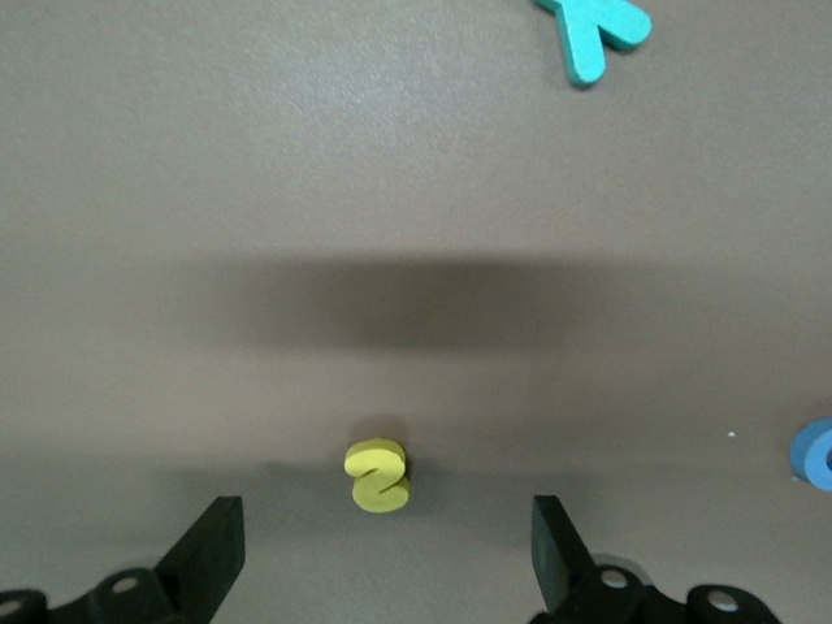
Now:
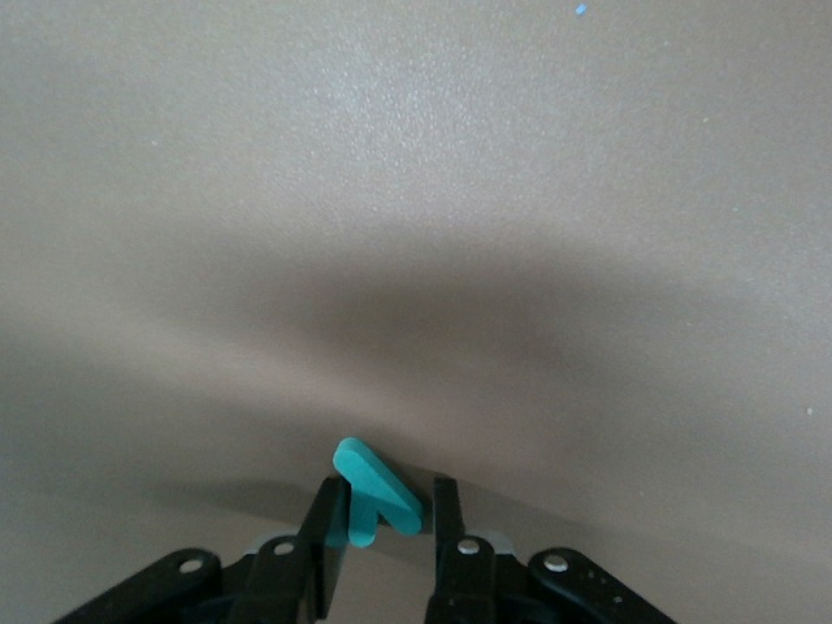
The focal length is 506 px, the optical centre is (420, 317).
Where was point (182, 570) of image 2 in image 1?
on the gripper
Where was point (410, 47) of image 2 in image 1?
out of view
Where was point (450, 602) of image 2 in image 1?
on the gripper
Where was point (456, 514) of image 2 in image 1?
on the gripper
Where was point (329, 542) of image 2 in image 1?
on the gripper
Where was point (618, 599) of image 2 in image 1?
on the gripper
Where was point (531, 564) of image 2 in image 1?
on the gripper
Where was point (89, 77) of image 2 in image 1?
out of view
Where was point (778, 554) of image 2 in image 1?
out of view
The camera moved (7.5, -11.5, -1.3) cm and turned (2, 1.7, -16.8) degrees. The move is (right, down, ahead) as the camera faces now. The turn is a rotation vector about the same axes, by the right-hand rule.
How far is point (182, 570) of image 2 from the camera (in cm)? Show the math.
In image 1: it moves with the camera, so can't triangulate
Estimated depth ≈ 10.6 cm
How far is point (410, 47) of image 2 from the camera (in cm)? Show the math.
In image 1: out of view, so can't triangulate
Estimated depth ≈ 13.2 cm
